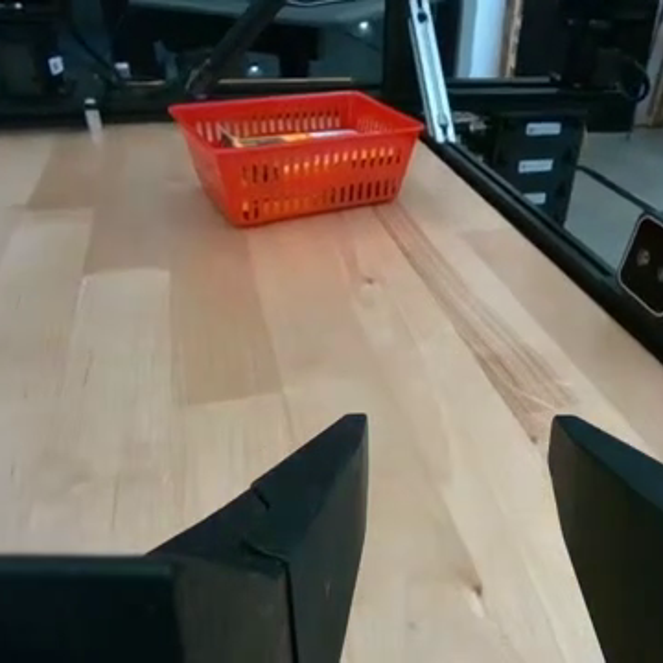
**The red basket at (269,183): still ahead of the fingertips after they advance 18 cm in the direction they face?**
yes

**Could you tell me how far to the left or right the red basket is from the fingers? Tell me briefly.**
10.9 cm left, approximately.

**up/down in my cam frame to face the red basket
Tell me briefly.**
Shift up, then it points at the red basket.

